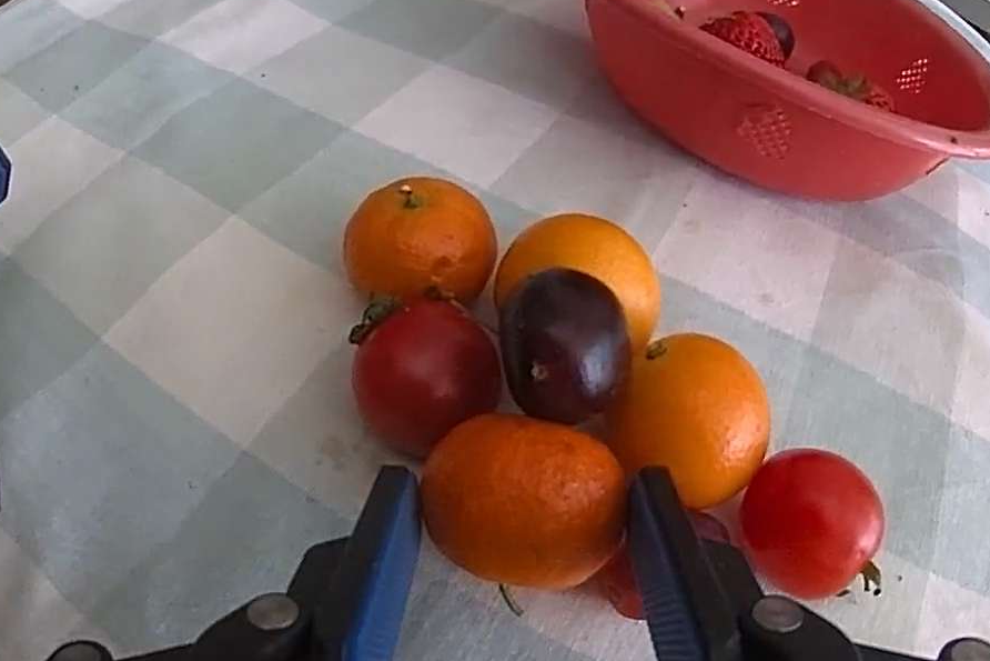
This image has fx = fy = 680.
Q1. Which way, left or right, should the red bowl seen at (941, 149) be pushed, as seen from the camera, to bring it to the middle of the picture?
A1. left

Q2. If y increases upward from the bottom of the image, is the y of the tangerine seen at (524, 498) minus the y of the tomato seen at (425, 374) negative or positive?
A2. negative

